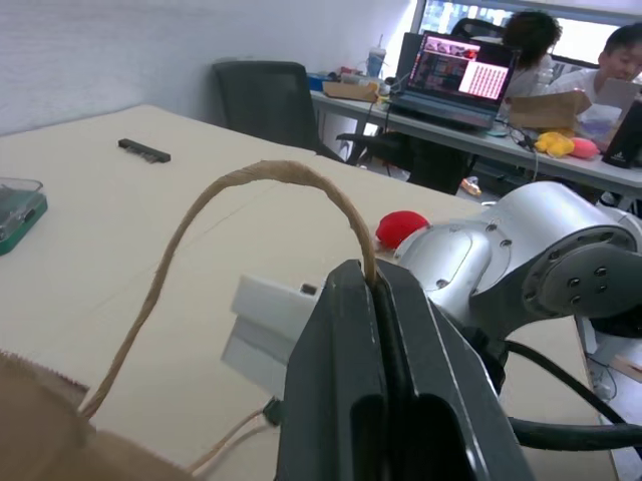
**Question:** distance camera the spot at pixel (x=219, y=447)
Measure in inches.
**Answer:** I'd say 9.9 inches.

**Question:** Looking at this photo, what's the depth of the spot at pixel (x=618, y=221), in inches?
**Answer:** Somewhere near 7.7 inches.

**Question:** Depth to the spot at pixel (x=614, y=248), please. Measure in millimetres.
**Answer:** About 184 millimetres.

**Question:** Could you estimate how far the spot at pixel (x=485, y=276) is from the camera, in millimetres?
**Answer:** Depth: 195 millimetres.

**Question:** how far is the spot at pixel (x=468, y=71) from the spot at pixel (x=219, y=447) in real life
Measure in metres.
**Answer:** That's roughly 1.543 metres.

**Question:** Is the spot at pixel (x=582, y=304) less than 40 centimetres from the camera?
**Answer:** yes

